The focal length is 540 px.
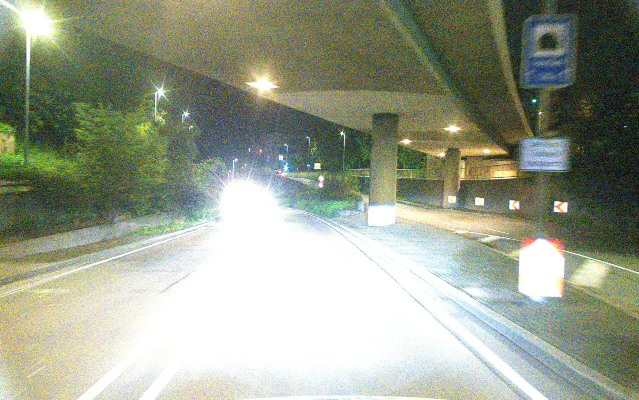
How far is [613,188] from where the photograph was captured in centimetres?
2151

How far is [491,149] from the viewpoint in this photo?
144 ft

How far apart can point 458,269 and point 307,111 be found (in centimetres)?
1753

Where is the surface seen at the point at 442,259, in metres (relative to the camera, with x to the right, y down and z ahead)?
(2.73, 1.38, 12.50)

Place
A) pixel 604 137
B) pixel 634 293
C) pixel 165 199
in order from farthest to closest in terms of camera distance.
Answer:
pixel 165 199 → pixel 604 137 → pixel 634 293

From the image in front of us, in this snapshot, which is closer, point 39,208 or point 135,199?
point 39,208

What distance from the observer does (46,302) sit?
7.92m

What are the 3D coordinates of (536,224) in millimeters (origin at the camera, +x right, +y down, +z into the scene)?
(10719, 1358, 27224)

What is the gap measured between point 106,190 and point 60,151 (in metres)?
21.7

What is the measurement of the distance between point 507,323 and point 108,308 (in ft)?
17.5

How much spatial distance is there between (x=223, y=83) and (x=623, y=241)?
15210 mm

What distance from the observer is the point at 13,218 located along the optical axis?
1495cm

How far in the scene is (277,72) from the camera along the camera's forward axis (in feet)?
59.2

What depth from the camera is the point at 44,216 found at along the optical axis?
16.6 metres

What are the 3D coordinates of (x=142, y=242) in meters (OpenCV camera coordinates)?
(-5.85, 1.40, 17.21)

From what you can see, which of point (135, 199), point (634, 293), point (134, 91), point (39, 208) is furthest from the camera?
point (134, 91)

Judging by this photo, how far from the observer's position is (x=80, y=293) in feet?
28.5

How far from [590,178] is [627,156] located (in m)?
3.83

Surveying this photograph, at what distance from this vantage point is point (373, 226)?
2676 cm

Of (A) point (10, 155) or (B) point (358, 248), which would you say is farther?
(A) point (10, 155)

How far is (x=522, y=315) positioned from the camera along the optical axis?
6.99m

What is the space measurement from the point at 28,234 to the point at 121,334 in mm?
9196

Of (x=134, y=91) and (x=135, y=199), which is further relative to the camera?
(x=134, y=91)
